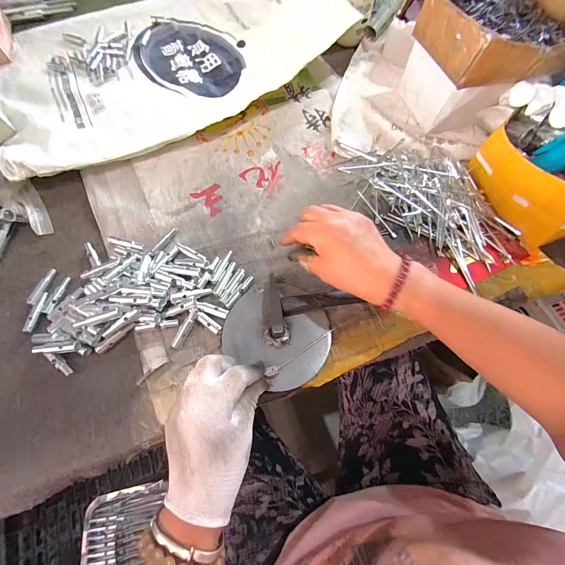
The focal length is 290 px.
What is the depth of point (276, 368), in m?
0.331
